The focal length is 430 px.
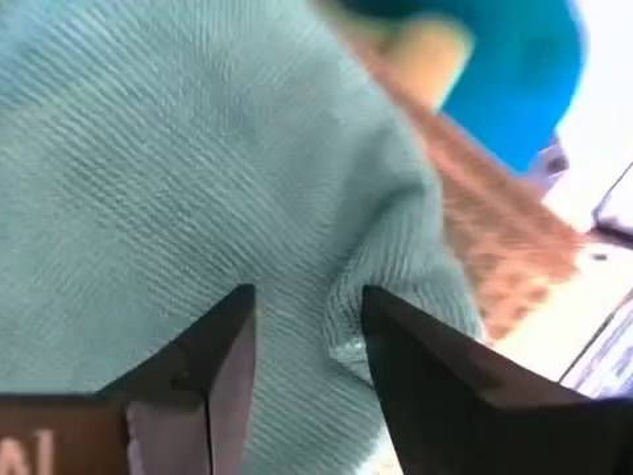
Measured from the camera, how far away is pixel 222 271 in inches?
3.84

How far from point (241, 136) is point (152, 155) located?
0.02 m

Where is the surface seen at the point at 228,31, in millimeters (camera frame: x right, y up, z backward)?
(-20, 47, -95)

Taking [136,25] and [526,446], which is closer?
[526,446]

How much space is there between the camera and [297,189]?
0.10 m

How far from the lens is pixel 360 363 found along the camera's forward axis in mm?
107

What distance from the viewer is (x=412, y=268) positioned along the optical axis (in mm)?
100

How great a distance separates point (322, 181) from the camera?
0.10m

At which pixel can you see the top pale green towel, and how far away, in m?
(118,198), 0.093 m

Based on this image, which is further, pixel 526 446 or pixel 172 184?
pixel 172 184

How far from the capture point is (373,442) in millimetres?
109

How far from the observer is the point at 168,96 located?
0.09 m

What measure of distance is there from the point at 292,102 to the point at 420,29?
59 mm

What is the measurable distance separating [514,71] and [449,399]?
4.23 inches

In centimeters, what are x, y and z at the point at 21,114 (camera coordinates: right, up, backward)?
(-6.3, 2.7, -8.6)

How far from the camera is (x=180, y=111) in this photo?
9.5 centimetres

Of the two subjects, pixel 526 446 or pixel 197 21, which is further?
pixel 197 21
